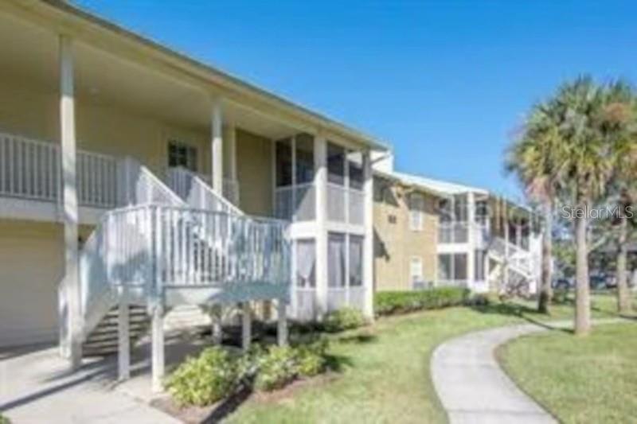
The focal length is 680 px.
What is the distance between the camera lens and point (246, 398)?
33.9ft

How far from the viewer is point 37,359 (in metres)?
13.4

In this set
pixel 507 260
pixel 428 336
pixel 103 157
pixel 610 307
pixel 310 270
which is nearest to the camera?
pixel 103 157

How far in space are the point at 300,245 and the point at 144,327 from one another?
7.73 metres

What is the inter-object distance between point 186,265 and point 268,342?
599 cm

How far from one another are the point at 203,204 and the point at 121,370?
5659 mm

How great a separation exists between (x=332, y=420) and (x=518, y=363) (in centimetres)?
627

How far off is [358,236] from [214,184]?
28.8ft

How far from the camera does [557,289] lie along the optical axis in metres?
45.4

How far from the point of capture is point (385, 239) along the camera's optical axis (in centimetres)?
3194

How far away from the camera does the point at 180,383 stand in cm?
973

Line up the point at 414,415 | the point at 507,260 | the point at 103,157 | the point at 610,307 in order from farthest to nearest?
the point at 507,260 → the point at 610,307 → the point at 103,157 → the point at 414,415

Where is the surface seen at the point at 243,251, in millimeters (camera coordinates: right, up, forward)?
(-1335, -706, 12109)

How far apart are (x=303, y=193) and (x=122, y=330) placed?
1194 centimetres

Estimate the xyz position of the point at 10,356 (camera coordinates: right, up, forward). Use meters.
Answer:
(-6.22, -2.93, 13.80)

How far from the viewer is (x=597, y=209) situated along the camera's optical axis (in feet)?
80.3

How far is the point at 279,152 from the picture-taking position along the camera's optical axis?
24469 millimetres

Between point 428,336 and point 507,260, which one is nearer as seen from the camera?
point 428,336

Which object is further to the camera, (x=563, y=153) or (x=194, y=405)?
(x=563, y=153)

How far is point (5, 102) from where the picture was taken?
15820mm

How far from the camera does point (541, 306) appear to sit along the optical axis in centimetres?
2797

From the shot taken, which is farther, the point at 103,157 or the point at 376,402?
the point at 103,157

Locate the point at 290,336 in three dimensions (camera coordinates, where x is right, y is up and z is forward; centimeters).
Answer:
(-76, -332, 1823)
